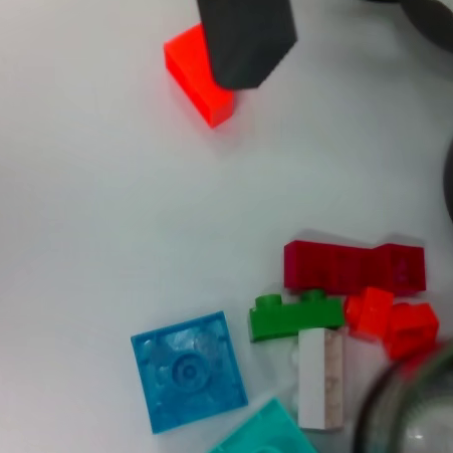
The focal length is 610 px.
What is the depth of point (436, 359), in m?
0.177
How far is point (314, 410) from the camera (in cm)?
19.6
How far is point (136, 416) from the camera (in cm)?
19.8
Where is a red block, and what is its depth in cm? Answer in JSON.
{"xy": [186, 52], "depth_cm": 21.7}
